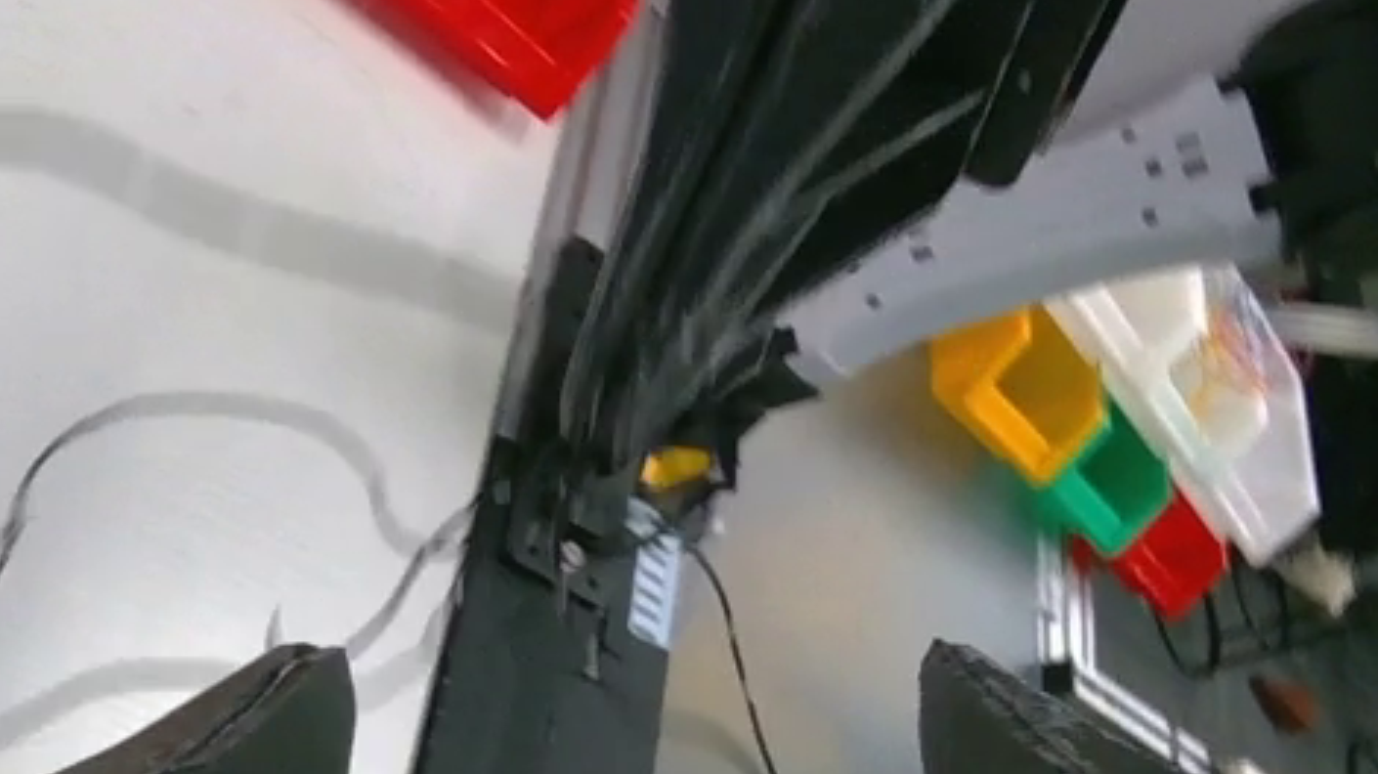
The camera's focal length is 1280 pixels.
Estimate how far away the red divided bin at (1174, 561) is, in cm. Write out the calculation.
Real size: about 7.8 cm
Opposite edges: (1139, 596), (1205, 529)
Apparent size = sqrt((1205 - 1139)^2 + (596 - 529)^2) = 94 px
Distance from the camera = focal length * real size / apparent size = 1280 * 7.8 / 94 = 106.2 cm
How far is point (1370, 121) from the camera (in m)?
0.42
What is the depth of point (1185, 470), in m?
1.00
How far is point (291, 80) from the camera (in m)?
0.58
